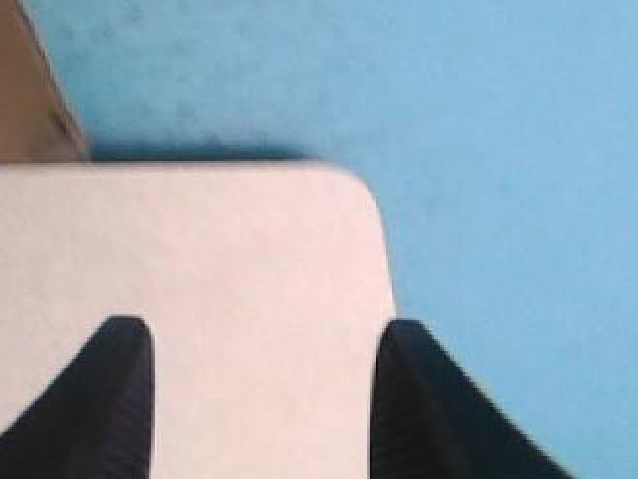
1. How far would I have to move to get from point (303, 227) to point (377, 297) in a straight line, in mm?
~30 millimetres
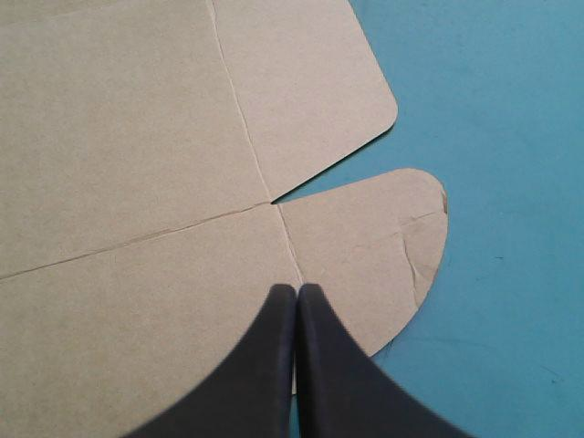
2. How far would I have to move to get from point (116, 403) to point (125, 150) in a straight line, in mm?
~140 millimetres
